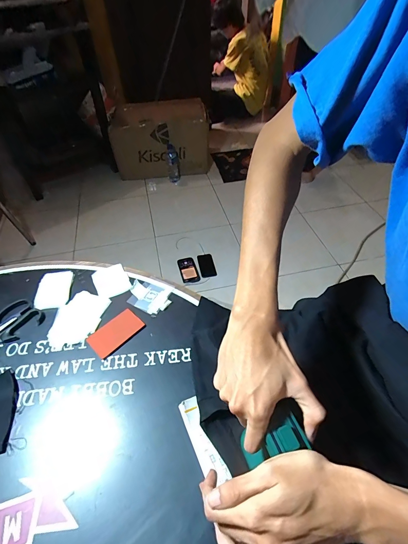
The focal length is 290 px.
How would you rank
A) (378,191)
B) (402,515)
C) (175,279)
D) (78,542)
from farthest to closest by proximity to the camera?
(378,191)
(175,279)
(78,542)
(402,515)

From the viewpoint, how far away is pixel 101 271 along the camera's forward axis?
580 mm

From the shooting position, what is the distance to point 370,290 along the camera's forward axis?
18.56 inches

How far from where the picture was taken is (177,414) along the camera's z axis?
1.310 ft

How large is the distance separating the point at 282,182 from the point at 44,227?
1.501m

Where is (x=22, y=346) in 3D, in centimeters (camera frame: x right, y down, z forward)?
(-29.7, 12.2, 47.6)

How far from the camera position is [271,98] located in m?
2.398

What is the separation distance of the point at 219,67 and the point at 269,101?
495 mm

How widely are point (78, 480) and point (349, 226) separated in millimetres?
1528

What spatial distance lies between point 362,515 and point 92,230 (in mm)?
1536

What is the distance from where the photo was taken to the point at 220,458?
1.173ft

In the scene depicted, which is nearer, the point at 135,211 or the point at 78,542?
the point at 78,542

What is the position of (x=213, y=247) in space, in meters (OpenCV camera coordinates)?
(0.046, -0.120, 1.394)

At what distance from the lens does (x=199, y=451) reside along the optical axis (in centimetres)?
36.1

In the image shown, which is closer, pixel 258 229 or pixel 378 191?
pixel 258 229

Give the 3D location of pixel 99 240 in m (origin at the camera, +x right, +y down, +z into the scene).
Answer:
(-0.527, -0.160, 1.470)

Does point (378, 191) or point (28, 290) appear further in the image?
point (378, 191)

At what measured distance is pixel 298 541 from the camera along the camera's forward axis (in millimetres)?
250

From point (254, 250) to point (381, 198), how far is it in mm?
1498

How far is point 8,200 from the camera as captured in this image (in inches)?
60.31

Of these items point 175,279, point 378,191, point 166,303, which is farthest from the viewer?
point 378,191

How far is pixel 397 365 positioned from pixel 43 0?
1.948 meters

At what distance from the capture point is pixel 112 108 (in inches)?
77.53
